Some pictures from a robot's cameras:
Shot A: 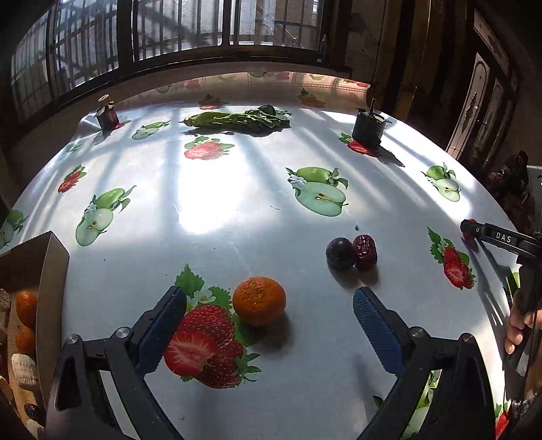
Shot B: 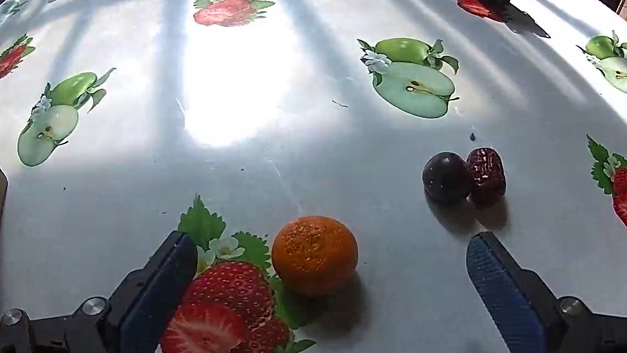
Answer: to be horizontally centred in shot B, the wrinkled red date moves left.
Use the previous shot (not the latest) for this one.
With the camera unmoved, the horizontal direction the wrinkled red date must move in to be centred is left.
